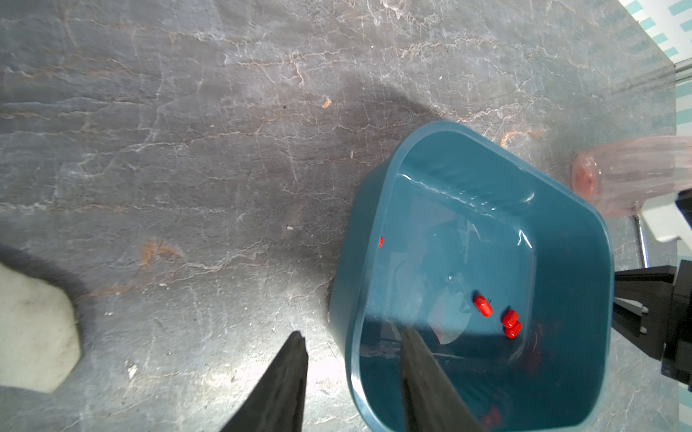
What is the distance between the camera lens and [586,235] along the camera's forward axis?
8.42 inches

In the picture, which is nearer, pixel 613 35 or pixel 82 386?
pixel 82 386

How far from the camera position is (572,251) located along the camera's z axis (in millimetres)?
228

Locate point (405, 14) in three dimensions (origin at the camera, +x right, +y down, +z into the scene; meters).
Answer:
(0.050, -0.160, 0.211)

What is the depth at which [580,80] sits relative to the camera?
33.1 cm

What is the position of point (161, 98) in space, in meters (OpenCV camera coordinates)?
(-0.106, -0.059, 0.137)

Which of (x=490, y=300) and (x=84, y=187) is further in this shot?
(x=490, y=300)

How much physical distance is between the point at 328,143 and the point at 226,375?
0.154 metres

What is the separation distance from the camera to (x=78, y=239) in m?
0.120

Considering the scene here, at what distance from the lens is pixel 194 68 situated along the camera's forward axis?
14.4 centimetres

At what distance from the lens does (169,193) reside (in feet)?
0.448

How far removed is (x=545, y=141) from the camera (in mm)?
289

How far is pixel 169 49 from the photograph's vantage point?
0.456ft

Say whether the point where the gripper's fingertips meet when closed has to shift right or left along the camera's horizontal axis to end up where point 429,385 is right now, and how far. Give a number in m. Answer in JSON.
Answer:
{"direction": "right", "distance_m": 0.022}

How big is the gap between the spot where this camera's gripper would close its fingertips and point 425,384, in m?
0.036

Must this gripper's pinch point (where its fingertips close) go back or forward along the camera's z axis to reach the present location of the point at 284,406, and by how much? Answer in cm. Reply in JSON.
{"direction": "back", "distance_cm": 2.7}

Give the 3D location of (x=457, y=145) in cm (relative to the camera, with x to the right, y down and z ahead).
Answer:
(6.8, -3.8, 15.0)

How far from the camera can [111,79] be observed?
0.128 metres

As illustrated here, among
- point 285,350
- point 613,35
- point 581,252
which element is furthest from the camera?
point 613,35

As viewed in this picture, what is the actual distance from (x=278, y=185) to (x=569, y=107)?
38.6 cm

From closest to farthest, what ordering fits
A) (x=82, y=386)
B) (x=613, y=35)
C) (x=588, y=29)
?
1. (x=82, y=386)
2. (x=588, y=29)
3. (x=613, y=35)

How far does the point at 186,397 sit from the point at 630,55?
0.717 m

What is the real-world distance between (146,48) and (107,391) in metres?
0.172

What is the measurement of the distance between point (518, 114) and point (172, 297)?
1.151 ft

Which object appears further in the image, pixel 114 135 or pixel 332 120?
pixel 332 120

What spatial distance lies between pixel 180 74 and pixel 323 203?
4.38 inches

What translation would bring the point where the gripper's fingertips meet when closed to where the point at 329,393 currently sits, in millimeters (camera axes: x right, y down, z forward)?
(-14, 70, 73)
